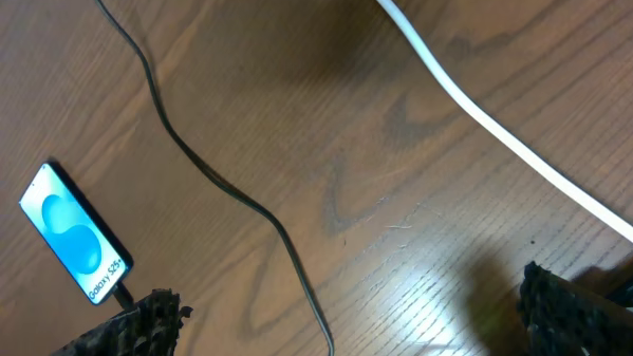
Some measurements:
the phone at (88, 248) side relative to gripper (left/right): left
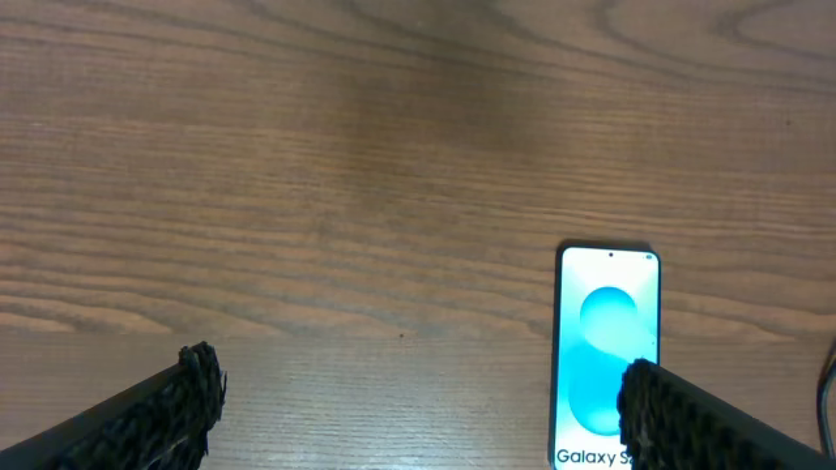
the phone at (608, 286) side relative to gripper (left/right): right
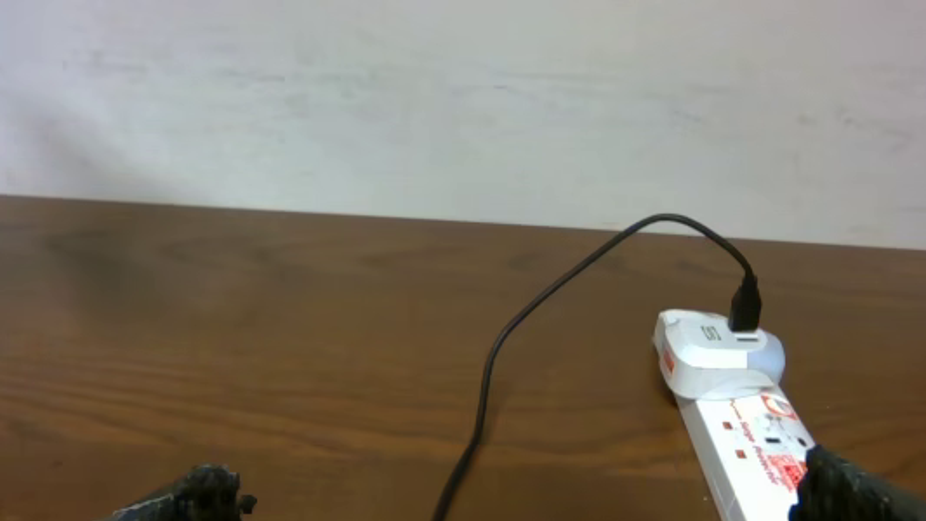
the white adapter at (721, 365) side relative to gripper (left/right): right
